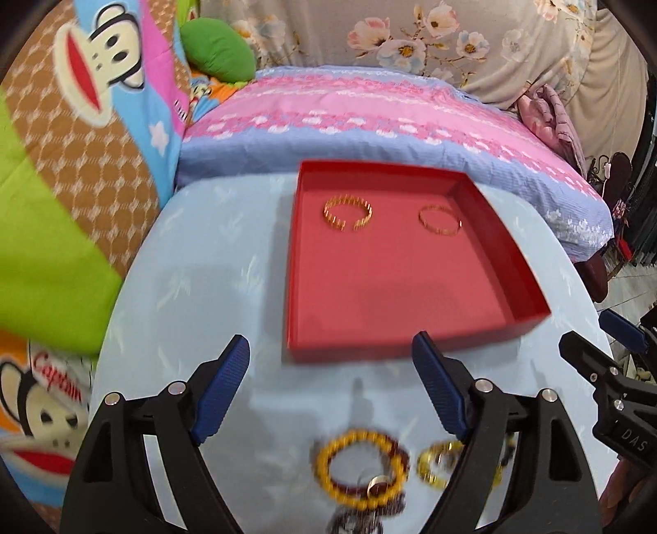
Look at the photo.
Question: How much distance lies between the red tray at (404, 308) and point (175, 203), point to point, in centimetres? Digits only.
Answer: 34.4

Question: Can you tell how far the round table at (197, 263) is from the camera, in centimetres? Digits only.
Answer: 25.4

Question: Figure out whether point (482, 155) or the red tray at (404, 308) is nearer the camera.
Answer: red tray at (404, 308)

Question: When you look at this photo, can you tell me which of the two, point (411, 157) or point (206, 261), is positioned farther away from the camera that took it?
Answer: point (411, 157)

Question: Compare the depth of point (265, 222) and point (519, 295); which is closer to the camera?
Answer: point (519, 295)

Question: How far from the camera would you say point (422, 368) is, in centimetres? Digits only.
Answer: 9.8

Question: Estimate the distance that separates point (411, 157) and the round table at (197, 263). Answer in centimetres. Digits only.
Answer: 37.2

